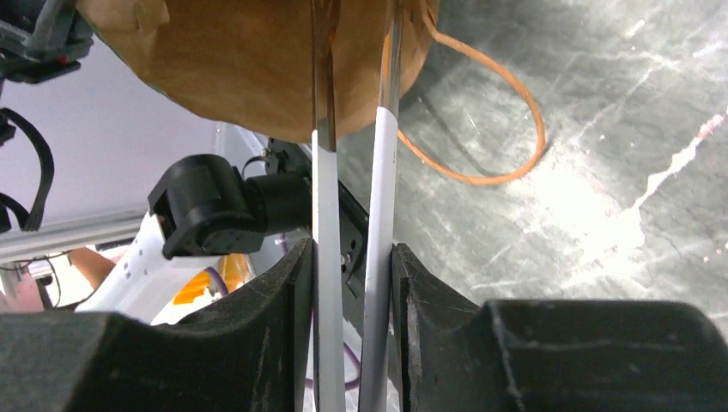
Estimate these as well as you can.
closer to viewer the spot at [597, 285] vs the spot at [447, 30]: The spot at [597, 285].
the spot at [433, 239] depth estimate: 29 cm.
more distant of the spot at [253, 257] / the spot at [239, 318]: The spot at [253, 257].
the spot at [442, 63] distance from lens: 25 cm.
camera-to-spot at [284, 111] distance: 21 cm.
